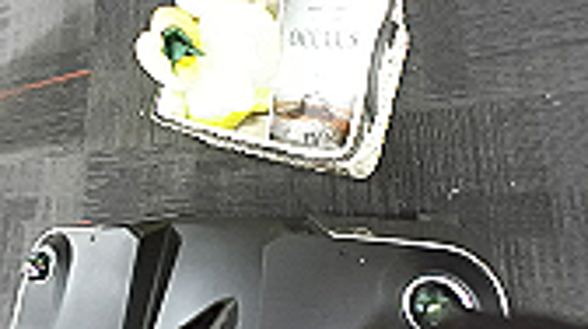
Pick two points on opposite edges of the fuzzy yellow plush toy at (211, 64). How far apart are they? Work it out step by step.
Real span ≈ 21.8 cm
Edges: (141, 64), (274, 64)
Span in pixels = 274 − 141 = 133 px
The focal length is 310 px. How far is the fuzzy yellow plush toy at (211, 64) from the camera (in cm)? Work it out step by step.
Depth = focal length × real span / span in pixels = 310 × 21.8 / 133 = 50.8 cm
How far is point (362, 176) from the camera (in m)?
0.554
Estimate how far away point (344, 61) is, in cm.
50.3
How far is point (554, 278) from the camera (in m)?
0.456
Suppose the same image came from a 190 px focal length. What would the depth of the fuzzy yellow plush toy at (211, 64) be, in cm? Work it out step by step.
Depth = focal length × real span / span in pixels = 190 × 21.8 / 133 = 31.1 cm
